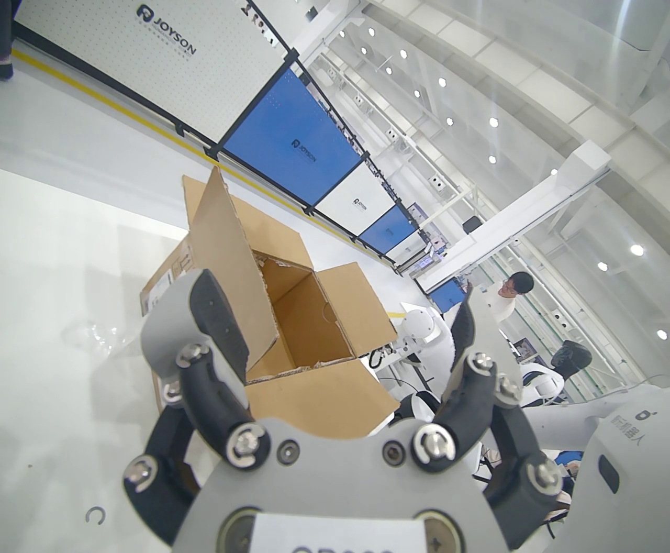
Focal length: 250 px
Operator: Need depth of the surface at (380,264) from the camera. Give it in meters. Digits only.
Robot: 5.558
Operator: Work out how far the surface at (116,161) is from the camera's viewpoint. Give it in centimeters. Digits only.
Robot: 138.9
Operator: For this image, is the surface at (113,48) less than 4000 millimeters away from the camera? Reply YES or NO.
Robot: YES
